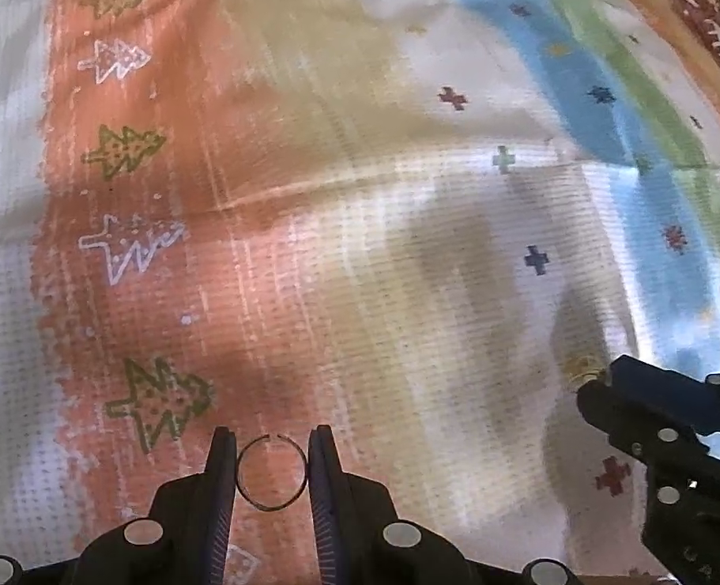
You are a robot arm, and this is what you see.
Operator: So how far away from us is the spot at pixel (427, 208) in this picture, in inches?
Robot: Somewhere near 9.3 inches.
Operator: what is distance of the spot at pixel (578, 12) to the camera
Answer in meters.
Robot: Its depth is about 0.405 meters.
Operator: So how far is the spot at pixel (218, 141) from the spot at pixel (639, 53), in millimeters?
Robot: Estimated: 465 millimeters.
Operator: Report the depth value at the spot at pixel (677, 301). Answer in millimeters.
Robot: Close to 270 millimeters.
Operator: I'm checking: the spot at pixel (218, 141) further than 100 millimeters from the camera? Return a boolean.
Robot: True
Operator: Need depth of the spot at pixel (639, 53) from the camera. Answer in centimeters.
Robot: The depth is 41.7 centimeters.
